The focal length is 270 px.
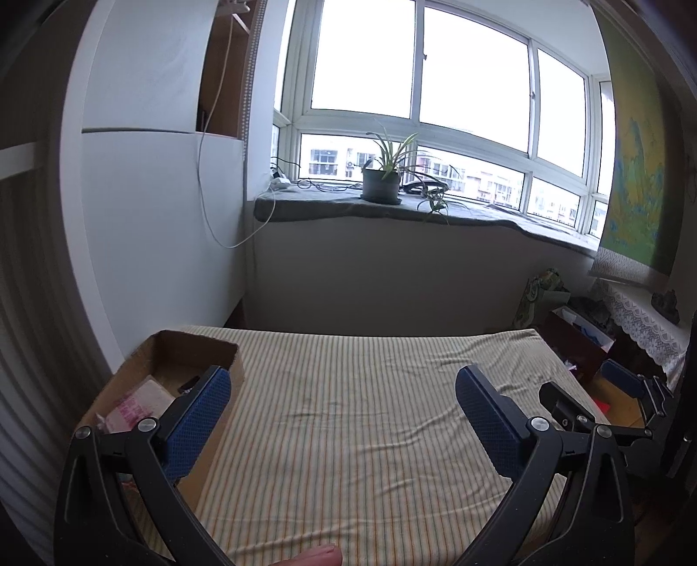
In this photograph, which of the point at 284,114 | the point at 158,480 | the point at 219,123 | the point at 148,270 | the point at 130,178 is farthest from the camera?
the point at 284,114

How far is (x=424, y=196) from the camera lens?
1.19m

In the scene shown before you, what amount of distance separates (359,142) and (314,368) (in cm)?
138.8

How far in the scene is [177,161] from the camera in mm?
387

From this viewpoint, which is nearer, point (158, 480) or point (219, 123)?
point (158, 480)

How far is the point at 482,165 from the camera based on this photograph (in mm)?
1431

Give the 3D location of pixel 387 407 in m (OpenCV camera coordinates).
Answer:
(0.064, 0.171, 0.359)

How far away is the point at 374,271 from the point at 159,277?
2.137ft

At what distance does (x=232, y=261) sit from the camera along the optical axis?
76.0cm

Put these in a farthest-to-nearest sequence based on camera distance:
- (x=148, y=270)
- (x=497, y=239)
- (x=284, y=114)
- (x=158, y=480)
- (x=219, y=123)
(x=284, y=114), (x=497, y=239), (x=219, y=123), (x=148, y=270), (x=158, y=480)

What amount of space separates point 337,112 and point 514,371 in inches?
58.83

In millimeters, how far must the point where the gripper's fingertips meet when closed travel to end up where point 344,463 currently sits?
224

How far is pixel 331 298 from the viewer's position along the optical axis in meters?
0.93

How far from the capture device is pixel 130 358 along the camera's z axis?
29.3 centimetres

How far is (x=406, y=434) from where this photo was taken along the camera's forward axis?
1.039 ft

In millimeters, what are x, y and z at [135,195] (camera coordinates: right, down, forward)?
(-312, -142, 293)

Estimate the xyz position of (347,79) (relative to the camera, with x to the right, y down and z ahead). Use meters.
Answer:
(0.024, -1.226, 1.204)

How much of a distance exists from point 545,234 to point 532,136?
1.05 meters

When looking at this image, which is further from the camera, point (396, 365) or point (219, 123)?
point (219, 123)

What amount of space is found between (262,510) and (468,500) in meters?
0.23

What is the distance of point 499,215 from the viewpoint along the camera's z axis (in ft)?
3.13

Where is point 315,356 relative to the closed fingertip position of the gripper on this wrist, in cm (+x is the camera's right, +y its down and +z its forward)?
(-4.8, 7.9, 31.7)

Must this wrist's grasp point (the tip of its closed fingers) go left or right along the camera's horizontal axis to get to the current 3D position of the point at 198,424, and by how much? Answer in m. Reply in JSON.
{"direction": "left", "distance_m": 0.053}

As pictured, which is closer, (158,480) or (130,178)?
(158,480)

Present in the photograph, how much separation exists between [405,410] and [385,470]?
10.8 cm

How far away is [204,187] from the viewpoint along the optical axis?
1.709 ft

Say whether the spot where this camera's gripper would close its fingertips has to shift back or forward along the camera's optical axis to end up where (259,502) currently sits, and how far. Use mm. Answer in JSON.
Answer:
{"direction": "forward", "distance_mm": 81}
